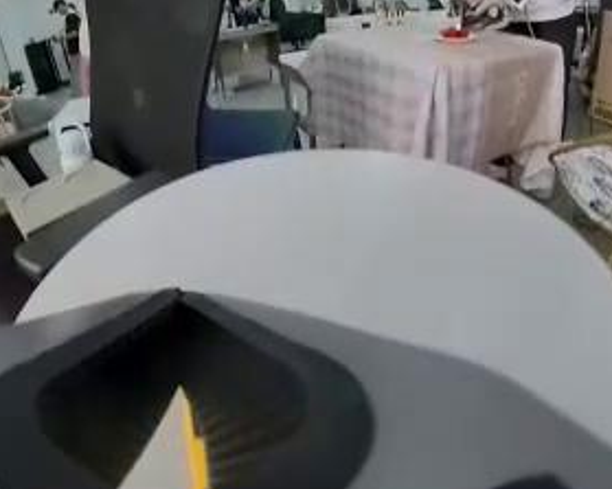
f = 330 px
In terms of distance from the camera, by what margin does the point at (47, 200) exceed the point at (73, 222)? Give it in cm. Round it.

roughly 20 cm

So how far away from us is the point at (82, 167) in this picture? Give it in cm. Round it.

roughly 65 cm

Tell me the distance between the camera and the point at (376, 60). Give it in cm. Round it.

roughly 85 cm

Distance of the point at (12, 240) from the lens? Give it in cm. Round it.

roughly 60 cm

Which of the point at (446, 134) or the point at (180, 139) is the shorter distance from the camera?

the point at (180, 139)

